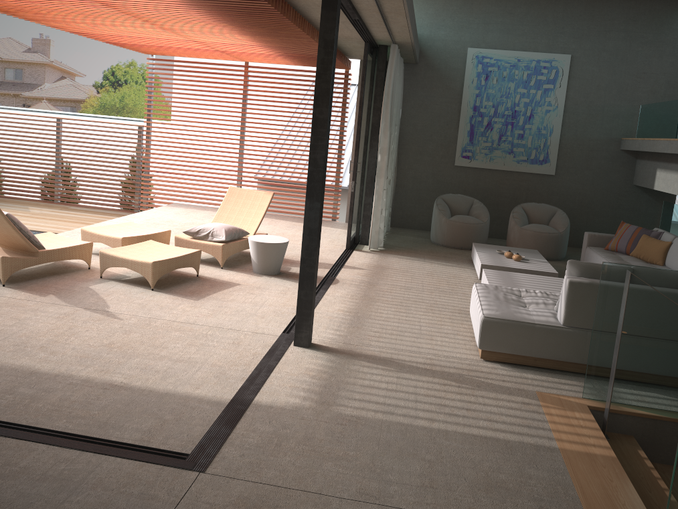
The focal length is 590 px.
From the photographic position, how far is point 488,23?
9909mm

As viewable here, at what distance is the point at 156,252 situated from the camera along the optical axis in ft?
20.5

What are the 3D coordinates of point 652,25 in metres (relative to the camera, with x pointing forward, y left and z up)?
(9.53, -5.20, 3.78)

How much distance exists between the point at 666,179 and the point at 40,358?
27.7 ft

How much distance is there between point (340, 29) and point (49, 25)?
4156mm

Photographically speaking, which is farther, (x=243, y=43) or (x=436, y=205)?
(x=436, y=205)

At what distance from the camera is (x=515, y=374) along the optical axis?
15.0 feet

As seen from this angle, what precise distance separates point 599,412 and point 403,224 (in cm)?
691

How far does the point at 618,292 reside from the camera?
4066 millimetres

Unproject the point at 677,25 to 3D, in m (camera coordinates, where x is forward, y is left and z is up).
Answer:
(9.47, -5.58, 3.76)

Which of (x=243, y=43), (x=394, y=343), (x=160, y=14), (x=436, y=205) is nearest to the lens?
(x=394, y=343)

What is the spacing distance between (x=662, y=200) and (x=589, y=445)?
789 centimetres

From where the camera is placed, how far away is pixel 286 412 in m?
3.65

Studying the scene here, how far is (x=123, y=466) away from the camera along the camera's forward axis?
2973 mm

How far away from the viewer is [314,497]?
288cm

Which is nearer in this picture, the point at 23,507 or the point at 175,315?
the point at 23,507

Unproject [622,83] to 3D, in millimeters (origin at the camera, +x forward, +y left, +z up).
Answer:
(9780, -4776, 2880)

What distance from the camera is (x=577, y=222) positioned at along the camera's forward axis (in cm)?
1035

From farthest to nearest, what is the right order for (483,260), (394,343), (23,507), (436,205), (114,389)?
1. (436,205)
2. (483,260)
3. (394,343)
4. (114,389)
5. (23,507)

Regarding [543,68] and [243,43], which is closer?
[243,43]

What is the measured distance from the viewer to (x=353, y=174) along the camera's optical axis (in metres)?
8.27

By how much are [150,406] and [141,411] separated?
78 mm

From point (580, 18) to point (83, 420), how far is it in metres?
9.68
